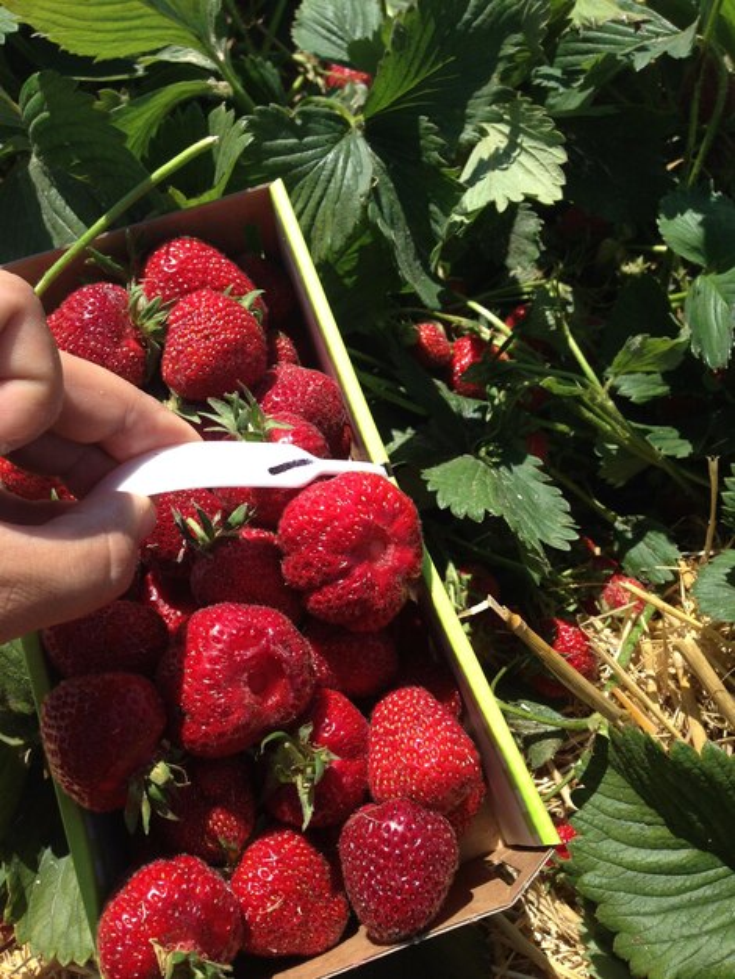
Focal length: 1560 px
Q: Please tell me the depth of the cardboard punnet as seen from the camera. Answer in centimeters. Answer in a sentence.
A: It's about 39.5 centimeters away.
Q: From where this photo was taken, how far away is the ripe red strawberry at [352, 549]? Answer in centimeters. Answer in a sentence.
A: The camera is 39.8 centimeters from the ripe red strawberry at [352, 549].
Q: How far back from the lens is the green leaf at [315, 169]? Answer in centimeters. Tell me briefly.
A: Close to 48.6 centimeters.
Q: Report the point-to-point distance between the cardboard punnet at [505, 770] and pixel [709, 828]. Answer in centimeters. Tell me briefly.
A: ~7.6 centimeters
Q: I want the one farther from the camera, pixel [0, 601] or pixel [357, 180]. Tell me briefly.
A: pixel [357, 180]
Q: What's the z-distance of pixel [709, 828] from the camera? Answer in centimeters. Answer in a sentence.
A: That's 43.5 centimeters.
